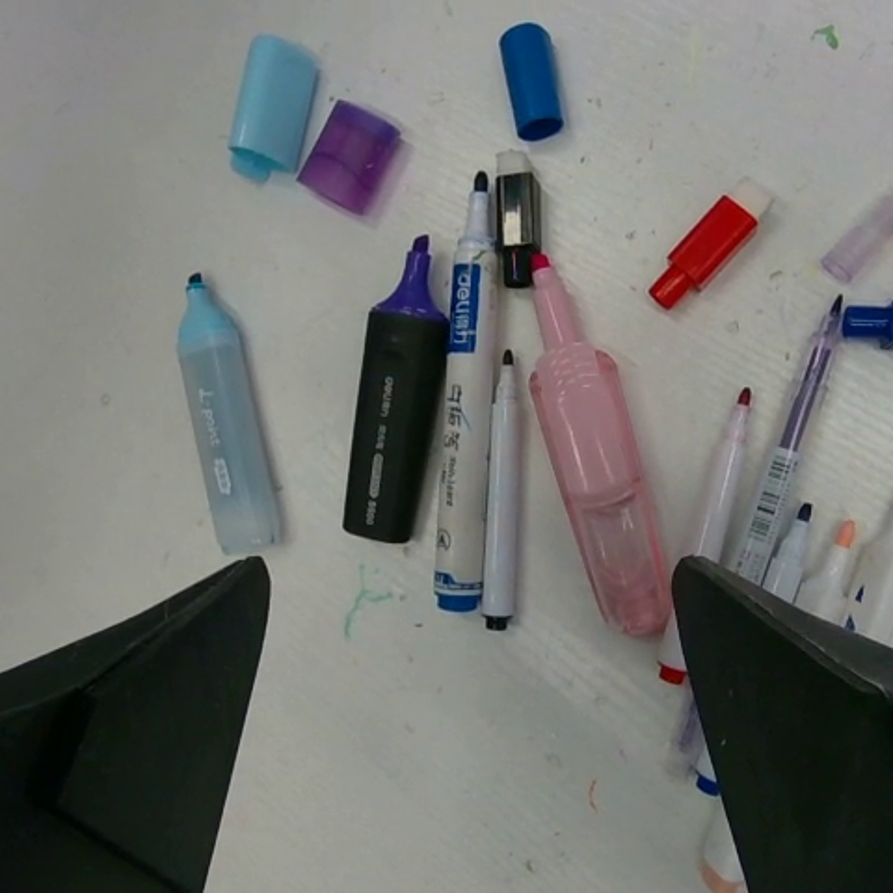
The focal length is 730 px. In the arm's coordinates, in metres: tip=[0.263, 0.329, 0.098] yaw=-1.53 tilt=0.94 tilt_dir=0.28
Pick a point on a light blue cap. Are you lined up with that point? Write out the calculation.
Light blue cap: pixel (281, 73)
Spot straight below the gripper: (558, 522)
Offset right in the image ≈ -0.089 m
Offset up in the image ≈ 0.150 m
Image right, in the arm's axes = (cos(yaw), sin(yaw)) = (cos(-1.53), sin(-1.53)) = (0.041, -0.999)
Image up, in the arm's axes = (-sin(yaw), cos(yaw)) = (0.999, 0.041)
Move = offset right · image right + offset up · image up = -0.089 · (0.041, -0.999) + 0.150 · (0.999, 0.041) = (0.146, 0.095) m
Target = tip + move = (0.263, 0.329) + (0.146, 0.095) = (0.409, 0.424) m
Length of the move = √(0.146² + 0.095²) = 0.174 m
Lined up (within 0.02 m)? 0.174 ≥ 0.02, so no
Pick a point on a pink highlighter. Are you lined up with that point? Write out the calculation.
Pink highlighter: pixel (579, 400)
Spot straight below the gripper: (558, 522)
Offset right in the image ≈ 0.010 m
Offset up in the image ≈ 0.037 m
Image right, in the arm's axes = (cos(yaw), sin(yaw)) = (cos(-1.53), sin(-1.53)) = (0.041, -0.999)
Image up, in the arm's axes = (-sin(yaw), cos(yaw)) = (0.999, 0.041)
Move = offset right · image right + offset up · image up = 0.010 · (0.041, -0.999) + 0.037 · (0.999, 0.041) = (0.037, -0.008) m
Target = tip + move = (0.263, 0.329) + (0.037, -0.008) = (0.300, 0.321) m
Length of the move = √(0.037² + (-0.008)²) = 0.038 m
Lined up (within 0.02 m)? 0.038 ≥ 0.02, so no
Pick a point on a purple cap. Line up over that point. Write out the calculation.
Purple cap: pixel (356, 147)
Spot straight below the gripper: (558, 522)
Offset right in the image ≈ -0.063 m
Offset up in the image ≈ 0.122 m
Image right, in the arm's axes = (cos(yaw), sin(yaw)) = (cos(-1.53), sin(-1.53)) = (0.041, -0.999)
Image up, in the arm's axes = (-sin(yaw), cos(yaw)) = (0.999, 0.041)
Move = offset right · image right + offset up · image up = -0.063 · (0.041, -0.999) + 0.122 · (0.999, 0.041) = (0.119, 0.068) m
Target = tip + move = (0.263, 0.329) + (0.119, 0.068) = (0.382, 0.397) m
Length of the move = √(0.119² + 0.068²) = 0.137 m
Already lined up (within 0.02 m)? 0.137 ≥ 0.02, so no
